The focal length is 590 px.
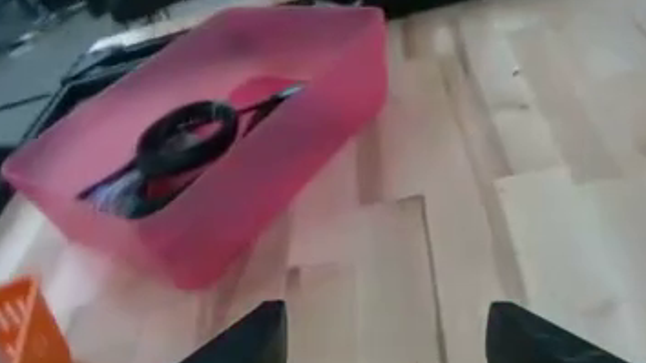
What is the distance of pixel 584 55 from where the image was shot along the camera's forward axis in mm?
481

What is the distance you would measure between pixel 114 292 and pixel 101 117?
16.4cm

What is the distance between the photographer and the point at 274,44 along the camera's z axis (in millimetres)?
546

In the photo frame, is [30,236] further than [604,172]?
Yes

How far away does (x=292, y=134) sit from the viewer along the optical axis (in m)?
0.412

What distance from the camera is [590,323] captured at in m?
0.280

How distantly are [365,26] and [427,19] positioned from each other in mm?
177

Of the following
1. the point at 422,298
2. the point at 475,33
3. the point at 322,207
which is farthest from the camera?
the point at 475,33

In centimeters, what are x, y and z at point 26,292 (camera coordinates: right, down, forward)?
(-17.1, 6.5, 34.0)

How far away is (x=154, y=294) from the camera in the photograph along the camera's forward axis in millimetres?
397

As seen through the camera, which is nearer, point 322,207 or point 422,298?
point 422,298

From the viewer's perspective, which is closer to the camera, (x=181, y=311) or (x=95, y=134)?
(x=181, y=311)

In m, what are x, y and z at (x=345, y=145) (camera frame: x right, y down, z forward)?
(0.018, -0.028, 0.471)

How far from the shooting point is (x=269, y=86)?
55.5 cm

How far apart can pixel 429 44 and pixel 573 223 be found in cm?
28.3

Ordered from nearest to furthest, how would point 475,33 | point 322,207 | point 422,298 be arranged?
point 422,298 → point 322,207 → point 475,33

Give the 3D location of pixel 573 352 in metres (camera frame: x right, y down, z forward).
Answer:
(0.035, 0.024, 0.080)

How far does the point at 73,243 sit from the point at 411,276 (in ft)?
0.938

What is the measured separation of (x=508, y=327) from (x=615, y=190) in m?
0.294

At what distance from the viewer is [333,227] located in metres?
0.398

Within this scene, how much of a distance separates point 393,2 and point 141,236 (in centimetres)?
38.0

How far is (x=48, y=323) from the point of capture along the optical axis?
0.335 m

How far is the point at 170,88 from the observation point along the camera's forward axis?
0.545 meters
